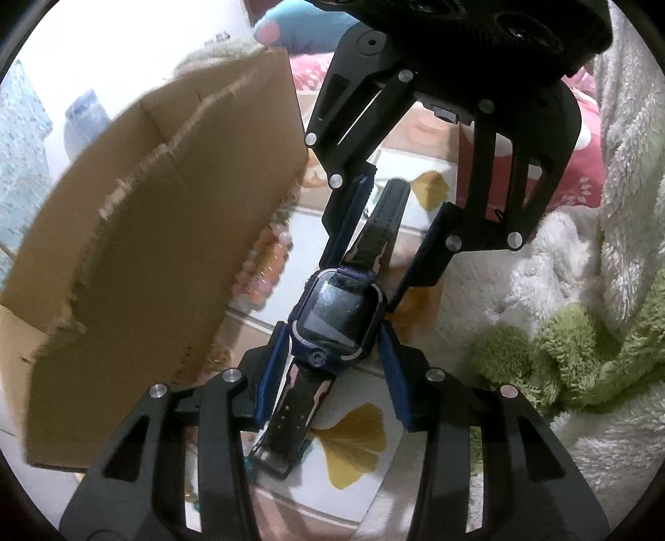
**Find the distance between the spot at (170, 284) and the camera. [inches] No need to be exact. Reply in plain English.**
Estimated at 4 inches.

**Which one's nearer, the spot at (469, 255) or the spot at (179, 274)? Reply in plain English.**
Looks like the spot at (179, 274).

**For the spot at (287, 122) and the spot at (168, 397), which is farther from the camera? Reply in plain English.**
The spot at (287, 122) sits farther back.

